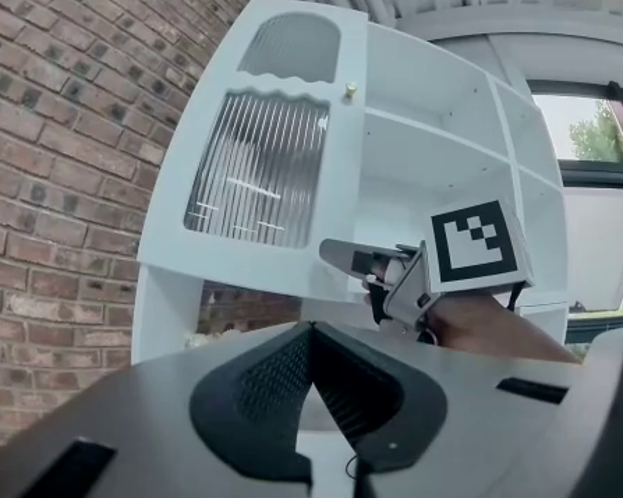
Which lies at the greater depth: the spot at column 312, row 165 or the spot at column 456, row 324?
spot at column 312, row 165
Looking at this photo, what's the depth of the door at column 257, row 166? Answer in mm. Number only.
296
Compute the depth of the spot at column 301, row 144 in camera coordinates. Answer in mm. Number only.
299
Is the spot at column 204, row 98 nearer the camera than the spot at column 211, row 283, or is it the reverse?
spot at column 204, row 98
Depth to the spot at column 251, row 55, please. Answer in mm. Number only.
293
